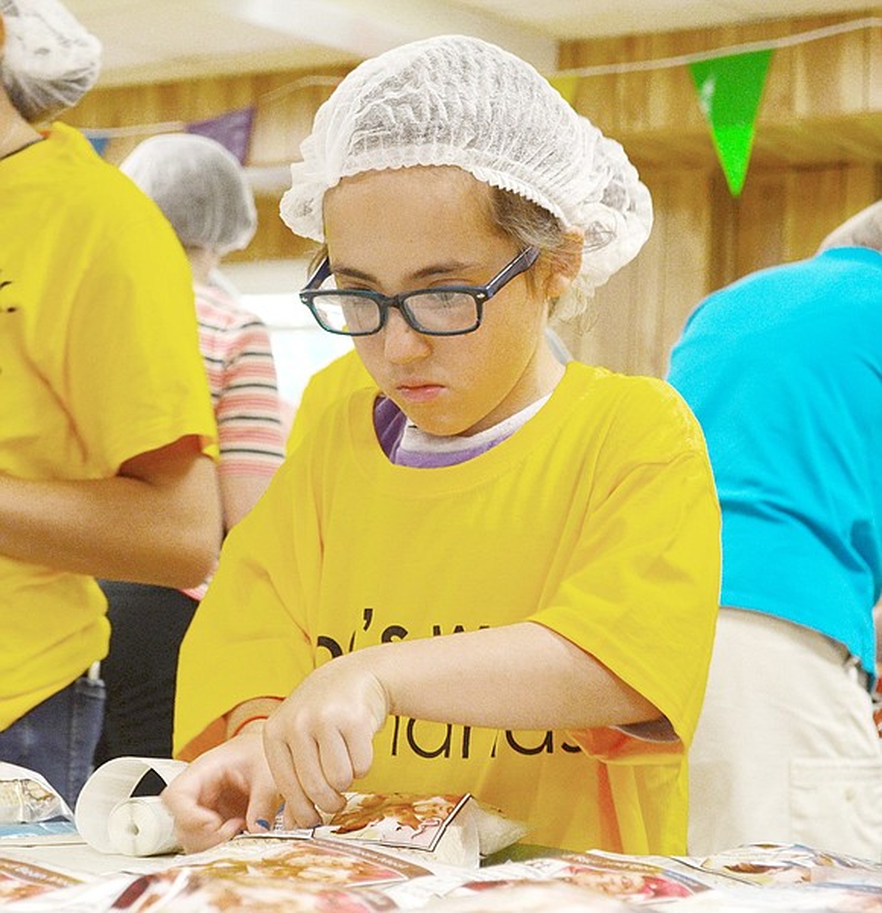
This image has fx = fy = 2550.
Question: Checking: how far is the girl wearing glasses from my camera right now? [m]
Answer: 2.06 metres

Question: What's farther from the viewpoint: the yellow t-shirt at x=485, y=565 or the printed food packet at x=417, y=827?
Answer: the yellow t-shirt

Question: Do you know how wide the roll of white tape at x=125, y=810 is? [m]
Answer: 0.07 metres

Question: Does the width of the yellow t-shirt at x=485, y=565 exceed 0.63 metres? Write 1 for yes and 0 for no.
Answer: 0

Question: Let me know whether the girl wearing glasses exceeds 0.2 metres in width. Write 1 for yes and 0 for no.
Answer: 1

